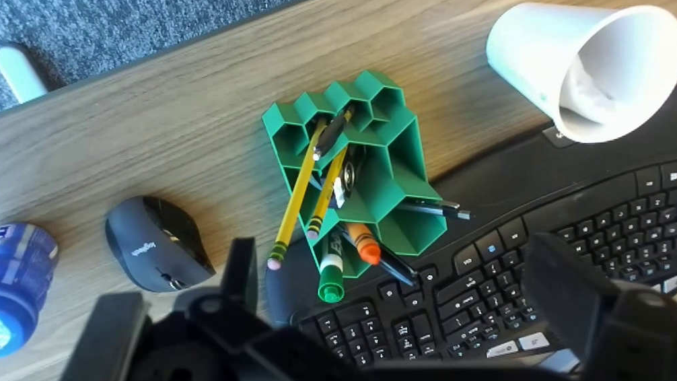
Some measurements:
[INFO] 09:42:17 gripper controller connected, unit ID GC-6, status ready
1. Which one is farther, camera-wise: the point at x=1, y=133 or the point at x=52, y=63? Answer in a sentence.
As for the point at x=1, y=133 and the point at x=52, y=63, the farther away is the point at x=52, y=63.
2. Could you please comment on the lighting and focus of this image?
The scene is brightly lit and mostly clear, though the gripper parts close to the camera look blurry.
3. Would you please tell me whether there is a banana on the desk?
No, there isn't.
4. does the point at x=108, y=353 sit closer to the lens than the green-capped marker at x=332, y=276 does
Yep
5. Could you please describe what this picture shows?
A wooden desk seen from above holds a green honeycomb-shaped organizer with pencils, pens and markers, along with a black keyboard, a dark mouse, a white cup on its side and a blue container, with dark gripper parts at the bottom edge.
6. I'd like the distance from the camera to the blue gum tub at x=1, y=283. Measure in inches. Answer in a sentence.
In this image, the depth of the blue gum tub at x=1, y=283 is roughly 12.5 in.
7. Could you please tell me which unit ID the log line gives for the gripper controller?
GC-6
